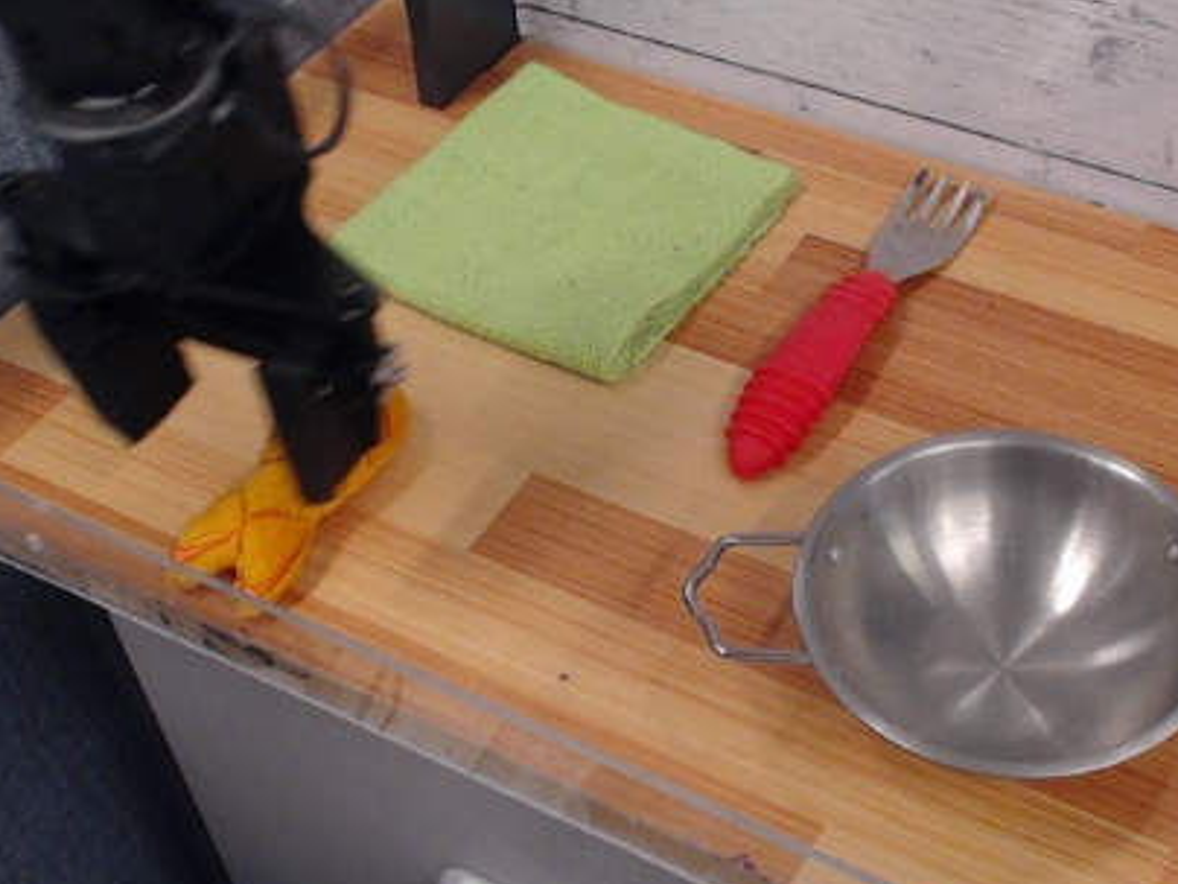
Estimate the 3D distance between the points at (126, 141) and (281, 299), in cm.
4.7
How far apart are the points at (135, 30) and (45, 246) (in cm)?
9.0
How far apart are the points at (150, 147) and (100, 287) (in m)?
0.068
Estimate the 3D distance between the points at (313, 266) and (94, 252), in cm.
5.0
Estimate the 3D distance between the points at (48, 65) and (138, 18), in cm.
2.2
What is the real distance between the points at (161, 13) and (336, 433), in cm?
11.0
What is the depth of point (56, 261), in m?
0.411
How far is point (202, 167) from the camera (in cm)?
37.4
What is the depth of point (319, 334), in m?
0.387
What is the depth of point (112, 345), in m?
0.425
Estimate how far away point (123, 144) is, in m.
0.351
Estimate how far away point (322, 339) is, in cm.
38.7
